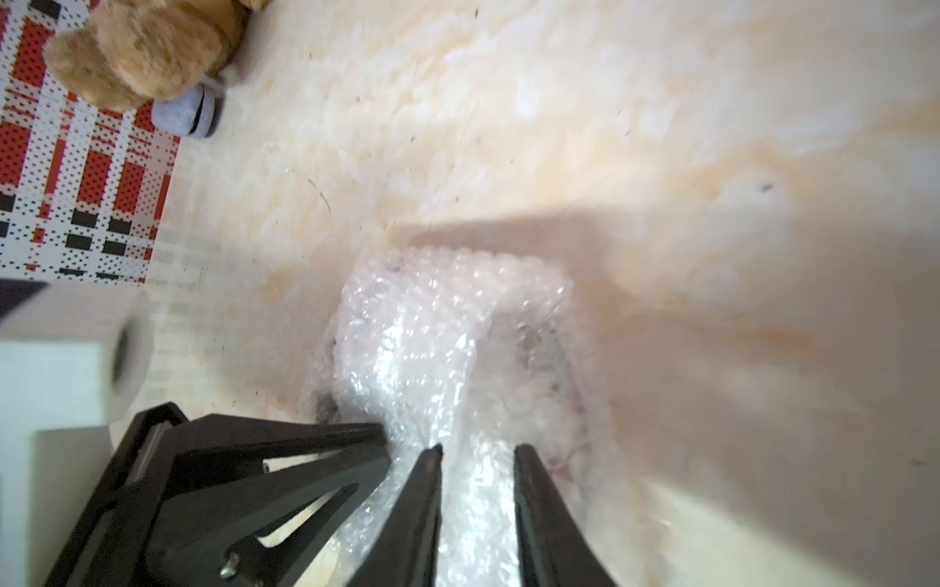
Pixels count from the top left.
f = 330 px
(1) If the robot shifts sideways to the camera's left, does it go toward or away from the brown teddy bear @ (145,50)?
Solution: toward
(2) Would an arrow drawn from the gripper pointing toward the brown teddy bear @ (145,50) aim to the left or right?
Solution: left
